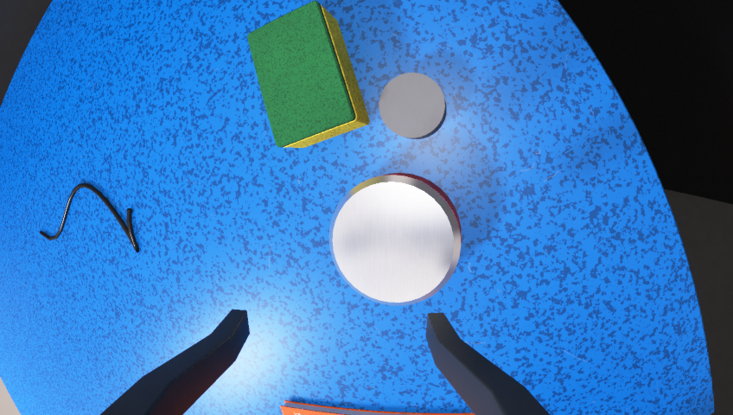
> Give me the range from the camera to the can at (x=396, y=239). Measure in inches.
8.7 inches
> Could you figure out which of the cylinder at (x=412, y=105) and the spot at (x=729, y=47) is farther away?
The spot at (x=729, y=47)
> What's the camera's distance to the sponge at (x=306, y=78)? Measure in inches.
8.5 inches
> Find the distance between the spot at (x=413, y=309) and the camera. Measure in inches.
10.3 inches
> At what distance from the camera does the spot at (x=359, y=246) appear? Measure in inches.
9.0 inches
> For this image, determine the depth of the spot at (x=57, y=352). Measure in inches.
17.6 inches
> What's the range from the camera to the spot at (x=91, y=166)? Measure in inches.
13.4 inches
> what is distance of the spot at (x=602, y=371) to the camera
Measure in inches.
9.0 inches
